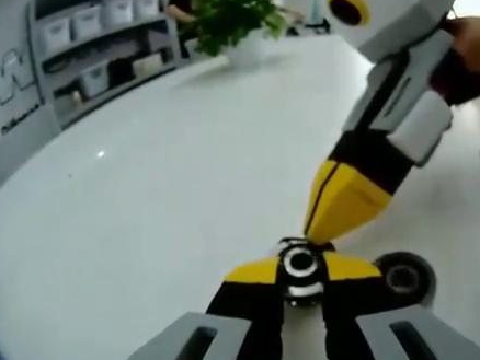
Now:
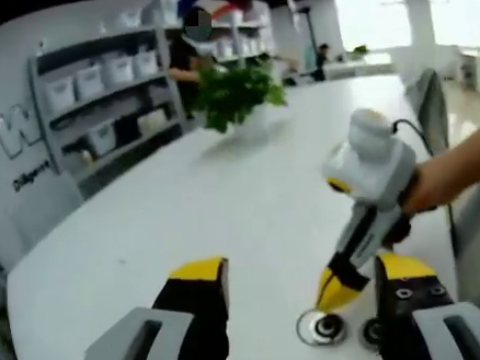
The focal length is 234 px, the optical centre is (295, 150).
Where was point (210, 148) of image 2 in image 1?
[203, 74]
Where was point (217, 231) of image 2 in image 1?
[182, 138]
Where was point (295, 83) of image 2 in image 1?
[298, 34]
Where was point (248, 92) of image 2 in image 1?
[245, 13]
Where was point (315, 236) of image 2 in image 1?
[302, 143]
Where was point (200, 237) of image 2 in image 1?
[160, 146]
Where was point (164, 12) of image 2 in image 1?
out of view
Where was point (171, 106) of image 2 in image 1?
[169, 51]
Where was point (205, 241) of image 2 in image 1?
[165, 148]
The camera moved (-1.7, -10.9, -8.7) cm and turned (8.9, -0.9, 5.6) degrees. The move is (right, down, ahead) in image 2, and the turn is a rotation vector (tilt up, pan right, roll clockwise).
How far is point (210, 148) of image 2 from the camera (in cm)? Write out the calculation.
Same point in image 1: (203, 74)
Lens distortion: too large to triangulate
Depth ≈ 90.6 cm
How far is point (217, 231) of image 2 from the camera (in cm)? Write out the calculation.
Same point in image 1: (182, 138)
Lens distortion: too large to triangulate
Depth ≈ 42.2 cm
